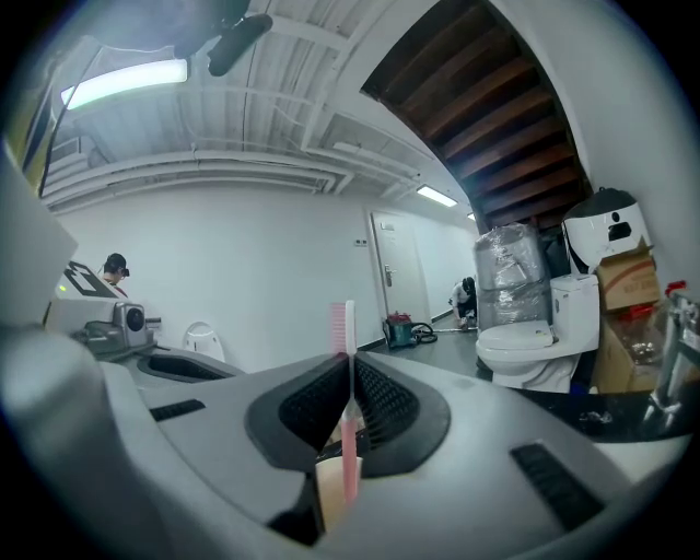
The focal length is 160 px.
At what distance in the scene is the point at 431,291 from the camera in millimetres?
3134

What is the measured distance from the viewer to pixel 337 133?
1606mm

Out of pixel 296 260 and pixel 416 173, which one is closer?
pixel 296 260

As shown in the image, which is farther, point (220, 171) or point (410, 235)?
point (410, 235)

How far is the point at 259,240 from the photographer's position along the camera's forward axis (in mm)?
1761

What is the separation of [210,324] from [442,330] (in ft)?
10.430

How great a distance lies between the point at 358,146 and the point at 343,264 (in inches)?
58.76

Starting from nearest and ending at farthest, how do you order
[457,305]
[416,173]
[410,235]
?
[416,173]
[457,305]
[410,235]

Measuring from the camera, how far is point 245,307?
5.219 feet

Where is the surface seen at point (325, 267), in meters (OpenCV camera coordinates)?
(-0.339, -0.122, 2.114)

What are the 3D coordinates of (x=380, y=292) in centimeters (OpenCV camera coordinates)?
(43.1, 23.9, 247.3)

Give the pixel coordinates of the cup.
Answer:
[325,493]

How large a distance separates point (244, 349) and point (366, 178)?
2915 mm

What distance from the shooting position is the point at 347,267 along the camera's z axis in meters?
2.271

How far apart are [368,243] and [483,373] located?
2.166 metres

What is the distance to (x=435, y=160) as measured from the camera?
194.5cm

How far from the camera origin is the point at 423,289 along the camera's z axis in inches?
118.43

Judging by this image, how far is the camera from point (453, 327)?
2.531m
